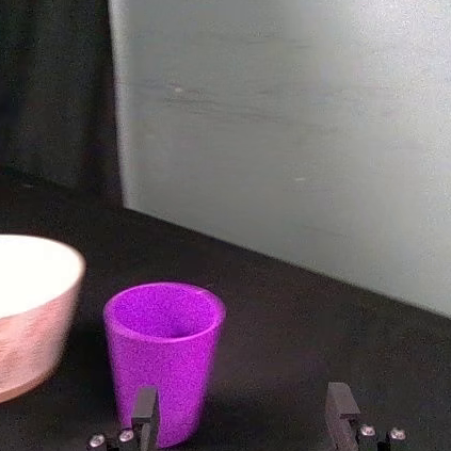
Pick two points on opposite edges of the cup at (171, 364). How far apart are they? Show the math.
True span ≈ 5.9 cm
Edge pixels: (108, 349), (209, 374)
Span in pixels = √((209 - 108)² + (374 - 349)²) = 104 px
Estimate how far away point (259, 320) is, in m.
0.402
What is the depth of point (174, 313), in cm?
27.3
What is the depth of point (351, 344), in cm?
37.2
